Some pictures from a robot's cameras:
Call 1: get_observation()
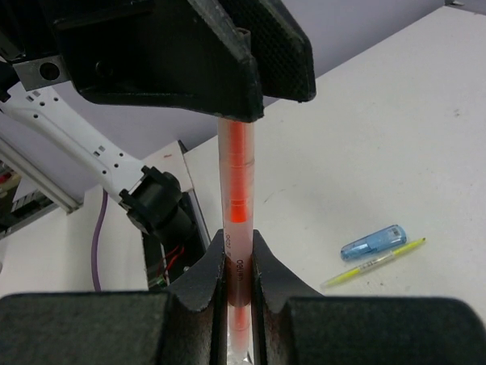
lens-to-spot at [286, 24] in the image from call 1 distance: 6.9 cm
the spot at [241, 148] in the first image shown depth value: 8.6 cm
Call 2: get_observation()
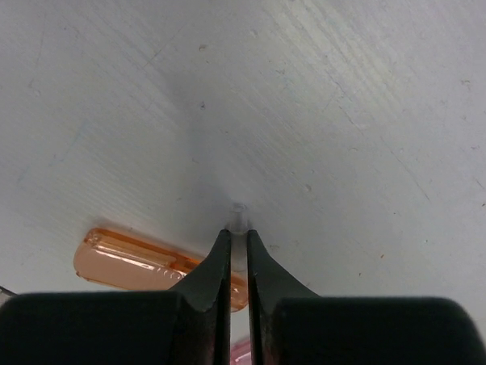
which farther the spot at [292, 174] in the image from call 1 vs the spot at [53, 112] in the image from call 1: The spot at [292, 174] in the image from call 1
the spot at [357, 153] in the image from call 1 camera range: 54.2 cm
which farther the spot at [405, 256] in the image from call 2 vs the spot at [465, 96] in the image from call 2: The spot at [405, 256] in the image from call 2
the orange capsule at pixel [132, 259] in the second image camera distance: 13.9 cm
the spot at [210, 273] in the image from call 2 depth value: 9.2 cm
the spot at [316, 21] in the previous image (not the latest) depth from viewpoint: 71.3 cm
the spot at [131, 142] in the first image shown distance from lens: 74.8 cm
